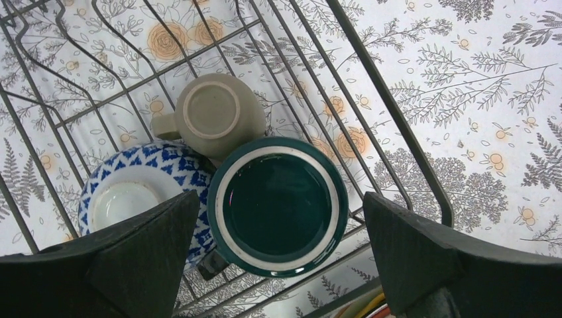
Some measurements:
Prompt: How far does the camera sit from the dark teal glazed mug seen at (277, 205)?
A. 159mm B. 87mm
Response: A.

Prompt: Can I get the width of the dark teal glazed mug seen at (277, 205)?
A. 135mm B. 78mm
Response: B.

